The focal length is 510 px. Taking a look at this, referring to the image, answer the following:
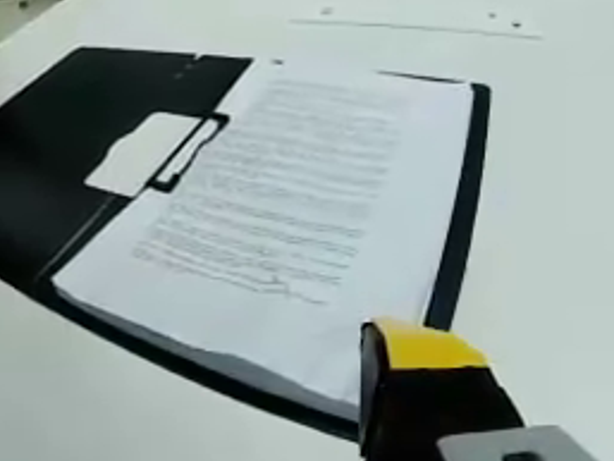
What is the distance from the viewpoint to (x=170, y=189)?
0.35 meters

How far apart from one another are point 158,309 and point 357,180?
15.6 centimetres

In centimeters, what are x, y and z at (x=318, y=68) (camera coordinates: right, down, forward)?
(1.4, -14.7, 45.2)

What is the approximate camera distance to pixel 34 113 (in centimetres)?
46.1

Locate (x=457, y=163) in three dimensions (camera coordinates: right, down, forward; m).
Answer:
(0.109, -0.042, 0.351)

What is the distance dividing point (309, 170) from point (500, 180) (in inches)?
5.56

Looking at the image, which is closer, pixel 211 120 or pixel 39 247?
pixel 39 247

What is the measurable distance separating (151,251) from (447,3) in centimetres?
46.3

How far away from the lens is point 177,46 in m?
0.54

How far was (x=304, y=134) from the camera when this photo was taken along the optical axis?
0.38 meters

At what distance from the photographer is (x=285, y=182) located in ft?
1.15

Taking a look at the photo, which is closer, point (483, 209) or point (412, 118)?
point (483, 209)

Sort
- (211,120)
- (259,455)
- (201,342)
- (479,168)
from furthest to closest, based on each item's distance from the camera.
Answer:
(211,120) → (479,168) → (201,342) → (259,455)

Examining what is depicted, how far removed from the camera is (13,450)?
0.22 meters

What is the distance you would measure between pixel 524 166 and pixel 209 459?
0.28m

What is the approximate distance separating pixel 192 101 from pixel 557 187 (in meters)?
0.33

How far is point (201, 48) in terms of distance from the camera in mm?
525

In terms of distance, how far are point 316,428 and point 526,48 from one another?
0.42 meters

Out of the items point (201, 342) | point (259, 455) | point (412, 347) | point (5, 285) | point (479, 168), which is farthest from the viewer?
point (479, 168)

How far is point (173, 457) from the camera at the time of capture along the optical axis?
0.754ft

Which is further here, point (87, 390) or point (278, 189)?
point (278, 189)

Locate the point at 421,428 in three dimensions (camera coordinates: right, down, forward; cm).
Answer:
(1.9, 3.0, 7.2)

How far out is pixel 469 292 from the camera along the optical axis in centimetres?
28.9
